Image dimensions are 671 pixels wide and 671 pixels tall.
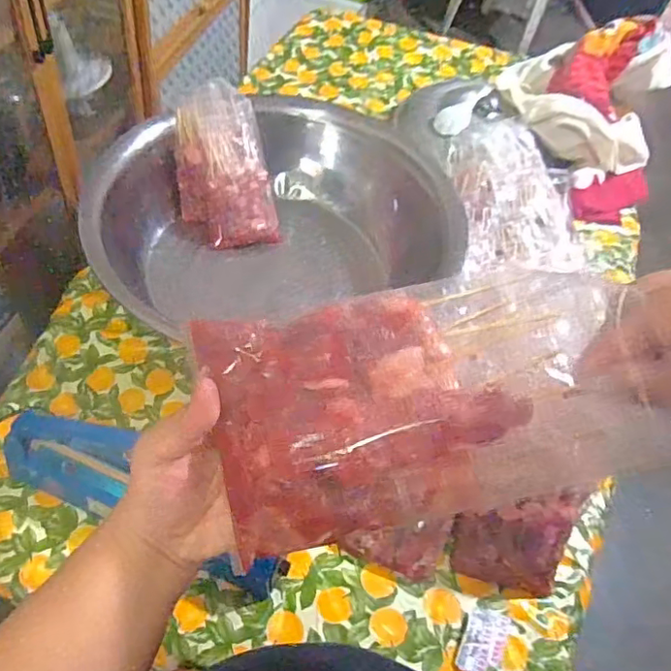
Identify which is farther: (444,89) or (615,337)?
(444,89)

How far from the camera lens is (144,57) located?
1237mm

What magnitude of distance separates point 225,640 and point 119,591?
16.15 inches

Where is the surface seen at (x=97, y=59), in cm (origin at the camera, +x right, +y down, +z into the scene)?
(-46.5, -52.2, 109.6)

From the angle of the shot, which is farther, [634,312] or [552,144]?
[552,144]

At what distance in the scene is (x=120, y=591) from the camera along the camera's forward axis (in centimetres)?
29.9

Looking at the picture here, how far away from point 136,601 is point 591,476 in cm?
58.6

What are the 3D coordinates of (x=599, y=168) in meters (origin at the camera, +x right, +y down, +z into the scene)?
(0.480, -0.303, 1.258)

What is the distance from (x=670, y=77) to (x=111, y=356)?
1236 millimetres

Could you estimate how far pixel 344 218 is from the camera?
1.075 m

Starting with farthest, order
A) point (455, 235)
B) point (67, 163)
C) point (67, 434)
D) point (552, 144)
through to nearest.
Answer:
point (552, 144) → point (67, 163) → point (455, 235) → point (67, 434)

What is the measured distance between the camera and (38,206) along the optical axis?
3.471 ft

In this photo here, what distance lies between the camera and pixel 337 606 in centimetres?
70.3

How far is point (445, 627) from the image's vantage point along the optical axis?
2.362 feet

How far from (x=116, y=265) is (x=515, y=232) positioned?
0.678 m

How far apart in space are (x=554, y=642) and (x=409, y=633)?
7.00 inches

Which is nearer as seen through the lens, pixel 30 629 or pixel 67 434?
pixel 30 629

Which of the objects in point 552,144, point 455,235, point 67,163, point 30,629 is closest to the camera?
point 30,629

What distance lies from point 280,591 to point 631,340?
1.792 feet

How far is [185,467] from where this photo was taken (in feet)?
1.000

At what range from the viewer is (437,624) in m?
0.720

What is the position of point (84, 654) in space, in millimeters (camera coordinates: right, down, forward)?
(-142, 182, 286)

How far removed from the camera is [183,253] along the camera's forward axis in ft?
3.448
